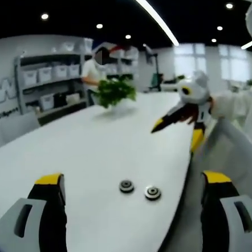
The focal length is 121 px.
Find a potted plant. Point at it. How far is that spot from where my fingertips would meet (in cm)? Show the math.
Where the fingertips would meet: at (133, 175), depth ≈ 11.6 cm
Potted plant: at (115, 92), depth ≈ 92.4 cm
Forward = object depth − fingertip depth = 92.4 − 11.6 = 80.8 cm
Right of the fingertips ≈ -12.3 cm
Down from the fingertips ≈ -26.0 cm
Distance = √(forward² + right² + down²) = √(80.8² + (-12.3)² + (-26.0)²) = 85.8 cm
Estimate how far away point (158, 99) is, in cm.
145.4
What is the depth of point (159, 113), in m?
0.933
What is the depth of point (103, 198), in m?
0.279
